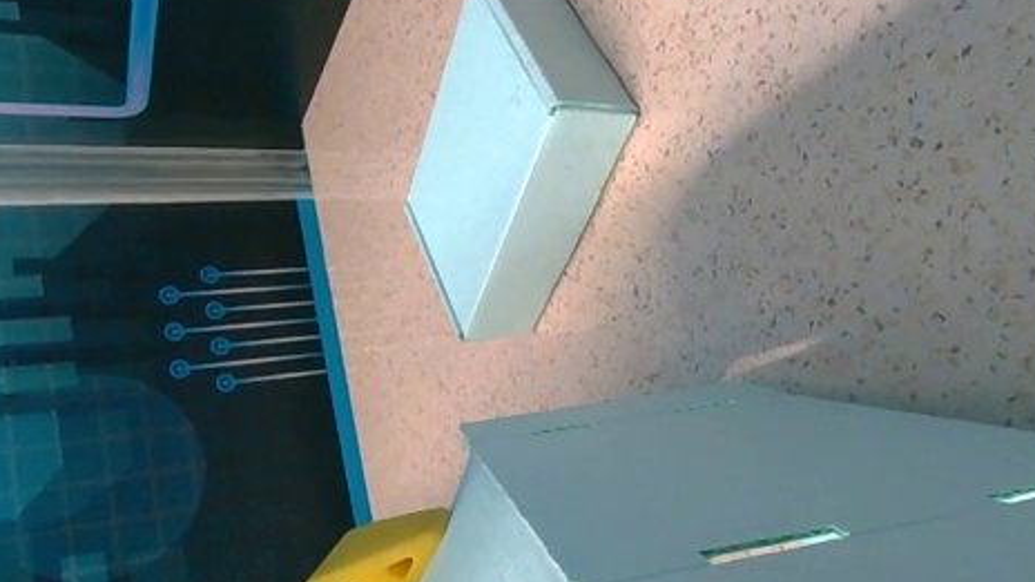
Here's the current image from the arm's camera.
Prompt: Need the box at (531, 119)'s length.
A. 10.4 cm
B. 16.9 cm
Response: B

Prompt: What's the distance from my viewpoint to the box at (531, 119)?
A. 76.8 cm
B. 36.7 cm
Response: B

